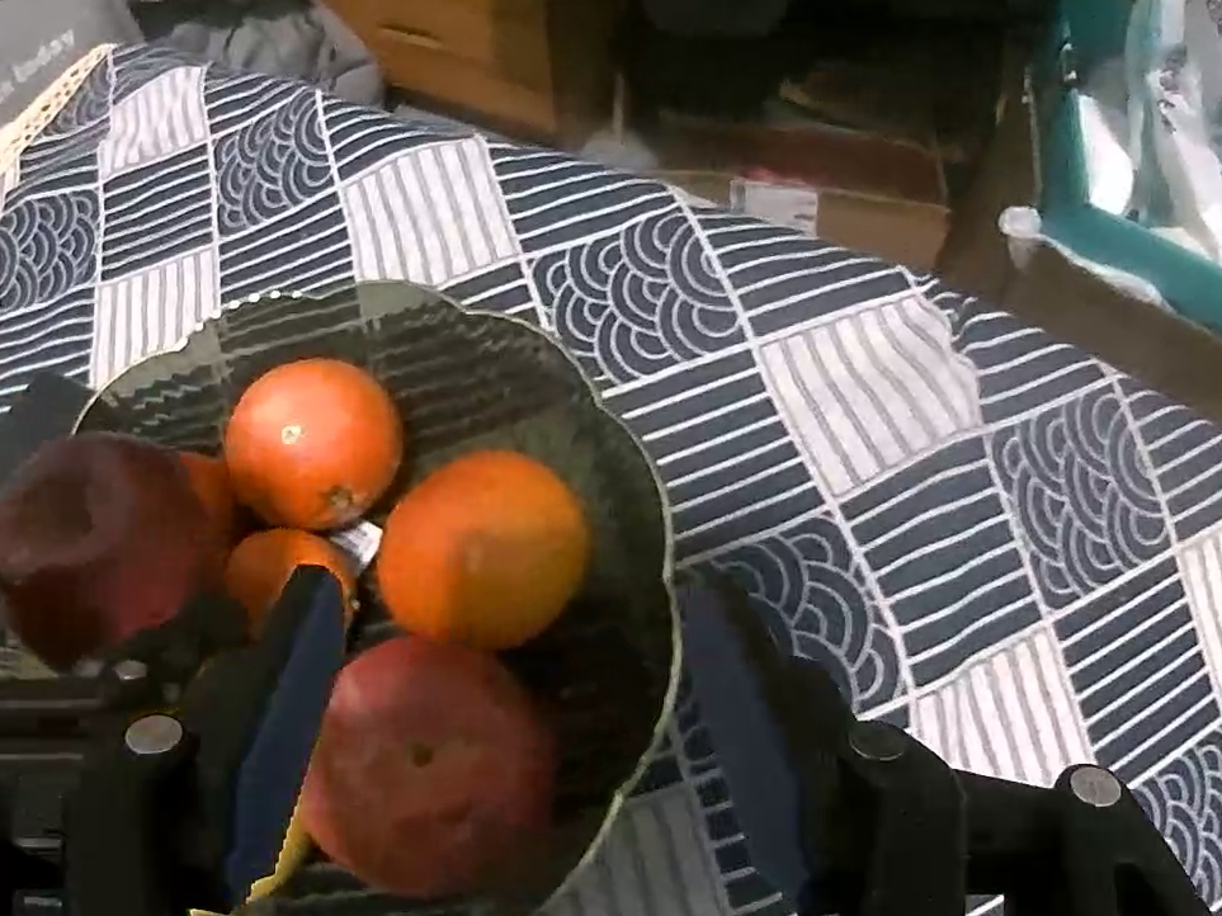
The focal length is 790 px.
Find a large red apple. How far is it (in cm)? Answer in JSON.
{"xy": [429, 782], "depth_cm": 17.1}
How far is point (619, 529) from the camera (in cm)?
23.2
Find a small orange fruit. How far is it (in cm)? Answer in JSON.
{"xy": [485, 547], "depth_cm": 21.8}
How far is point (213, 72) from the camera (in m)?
0.422
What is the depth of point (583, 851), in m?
0.170
